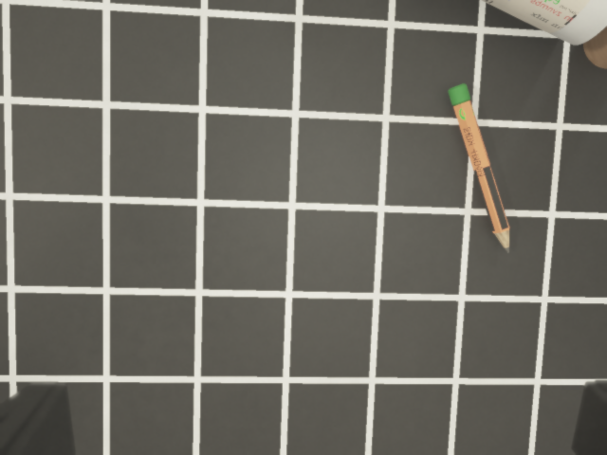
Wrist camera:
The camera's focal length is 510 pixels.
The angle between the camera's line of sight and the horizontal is 83 degrees.
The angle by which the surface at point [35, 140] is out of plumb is 90 degrees.
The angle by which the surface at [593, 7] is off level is 45 degrees.
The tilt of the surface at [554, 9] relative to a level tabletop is 65 degrees.
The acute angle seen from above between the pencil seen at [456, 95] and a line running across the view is 70 degrees.
